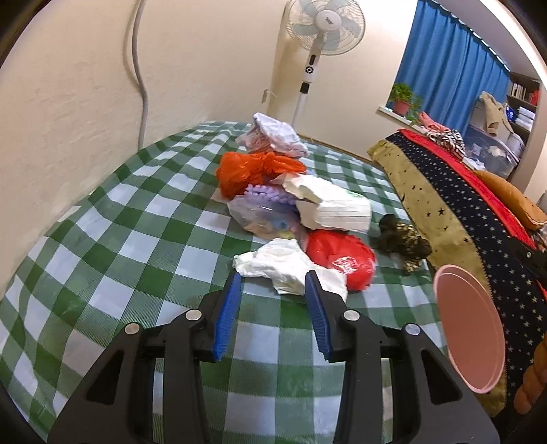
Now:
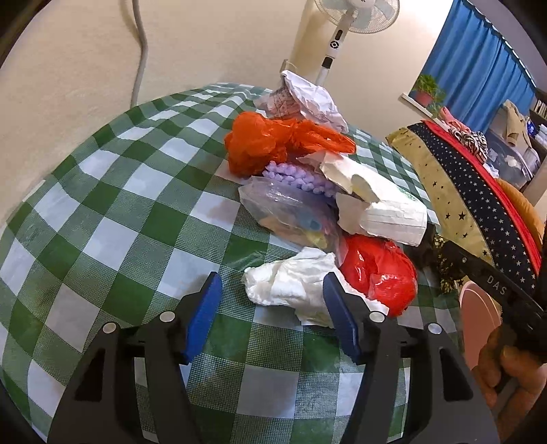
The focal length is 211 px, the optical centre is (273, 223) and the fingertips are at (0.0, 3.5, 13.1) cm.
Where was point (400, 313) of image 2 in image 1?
[363, 288]
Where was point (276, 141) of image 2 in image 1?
[251, 170]
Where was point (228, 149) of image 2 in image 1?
[219, 179]
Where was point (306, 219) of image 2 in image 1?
[277, 221]
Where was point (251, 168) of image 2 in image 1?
[237, 191]
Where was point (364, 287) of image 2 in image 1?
[324, 264]
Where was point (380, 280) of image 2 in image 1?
[337, 259]
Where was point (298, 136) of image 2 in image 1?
[268, 164]
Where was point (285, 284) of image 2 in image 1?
[262, 260]
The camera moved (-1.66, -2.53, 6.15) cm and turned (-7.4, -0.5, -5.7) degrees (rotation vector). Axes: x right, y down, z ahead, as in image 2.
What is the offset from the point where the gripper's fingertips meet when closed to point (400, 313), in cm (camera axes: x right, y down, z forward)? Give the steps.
In image 1: (363, 288)
Lens distortion: too large to triangulate
Depth ≈ 13.8 cm
Right of the camera ≈ 10.4 cm
Down from the camera ≈ 7.4 cm
Offset = (right, down, depth) - fingertips = (10.4, 7.4, 13.8) - (0.0, 3.5, 13.1) = (10.4, 3.9, 0.7) cm
Would closing now pinch that exact spot? no
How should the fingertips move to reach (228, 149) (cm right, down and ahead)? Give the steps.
In image 1: (219, 179)
Lens distortion: small
Without the rotation = (219, 179) rotated by (7.4, 0.5, 5.7) degrees = (225, 144)
Shift in y = 144 - 149 = -5 px, too small to triangulate
Depth ≈ 15.5 cm
Right of the camera ≈ -3.5 cm
Down from the camera ≈ -5.7 cm
Offset = (right, down, depth) - fingertips = (-3.5, -5.7, 15.5) - (0.0, 3.5, 13.1) = (-3.5, -9.2, 2.4) cm
Would closing now pinch that exact spot? no
